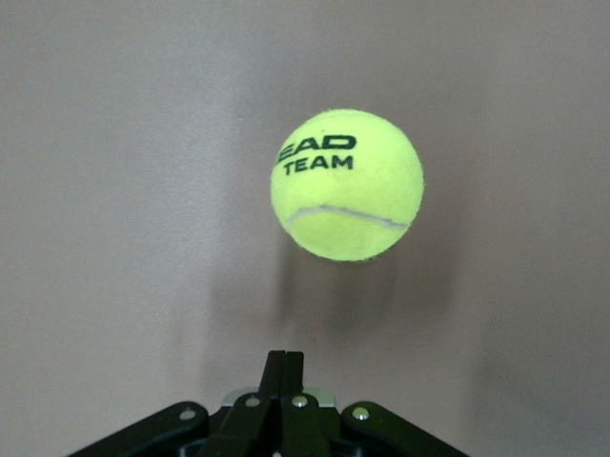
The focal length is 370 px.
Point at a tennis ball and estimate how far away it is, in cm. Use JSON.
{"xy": [348, 175], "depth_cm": 13.5}
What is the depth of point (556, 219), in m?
0.204
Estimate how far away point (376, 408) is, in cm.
11.1
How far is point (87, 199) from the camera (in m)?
0.186
